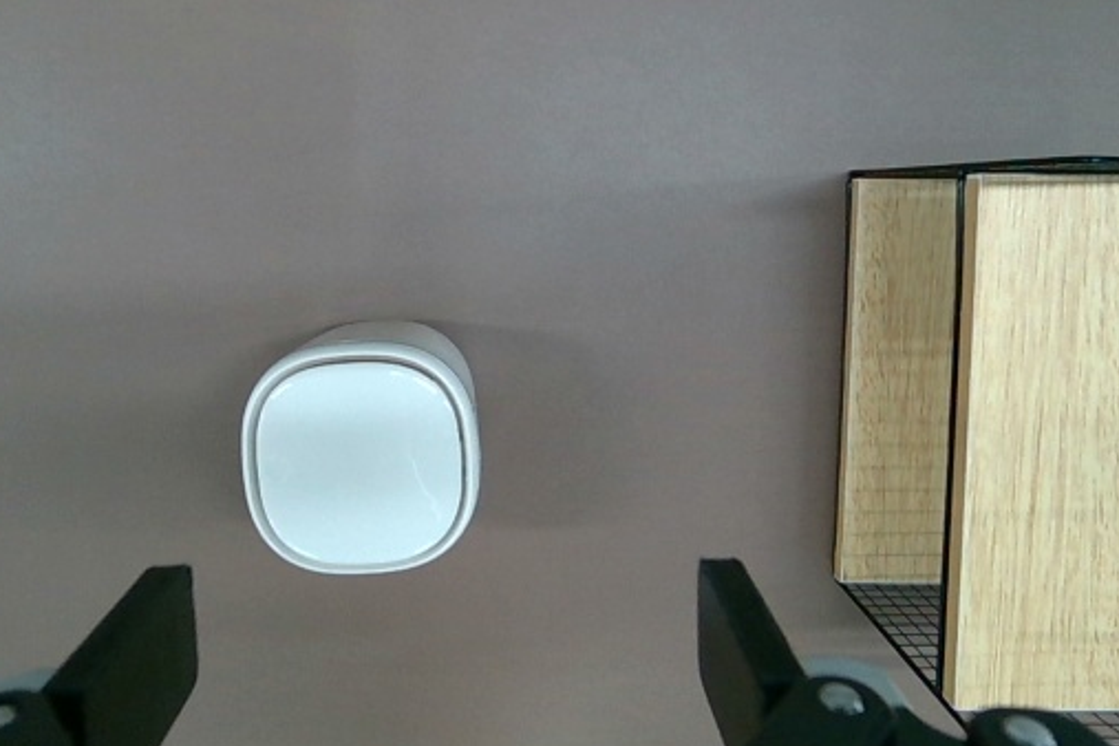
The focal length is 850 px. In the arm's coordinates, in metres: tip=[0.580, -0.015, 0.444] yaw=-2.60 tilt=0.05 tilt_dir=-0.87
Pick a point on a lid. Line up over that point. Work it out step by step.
Lid: at (358, 451)
Where the gripper would land: (504, 290)
Offset right in the image ≈ -0.079 m
Offset up in the image ≈ -0.074 m
Image right, in the arm's axes = (cos(yaw), sin(yaw)) = (cos(-2.60), sin(-2.60)) = (-0.857, -0.516)
Image up, in the arm's axes = (-sin(yaw), cos(yaw)) = (0.516, -0.857)
Move = offset right × image right + offset up × image up = -0.079 × (-0.857, -0.516) + (-0.074) × (0.516, -0.857) = (0.030, 0.104) m
New position = tip + move = (0.580, -0.015) + (0.030, 0.104) = (0.610, 0.089) m
Length of the move = √(0.030² + 0.104²) = 0.108 m
Lined up before the move (within 0.02 m)? 0.108 ≥ 0.02, so no
